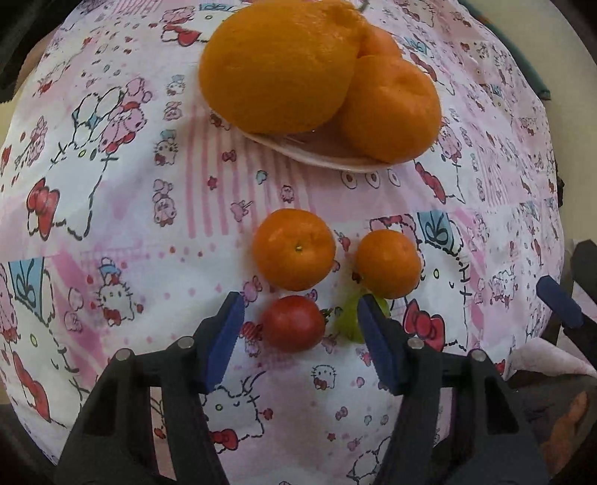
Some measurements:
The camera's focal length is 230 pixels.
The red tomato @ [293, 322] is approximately 3.4 cm in width.
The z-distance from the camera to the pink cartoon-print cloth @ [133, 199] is 10.8 cm.
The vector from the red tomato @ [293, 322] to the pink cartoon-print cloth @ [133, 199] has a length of 11.6 cm.
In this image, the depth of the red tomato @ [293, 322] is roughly 11.3 cm.
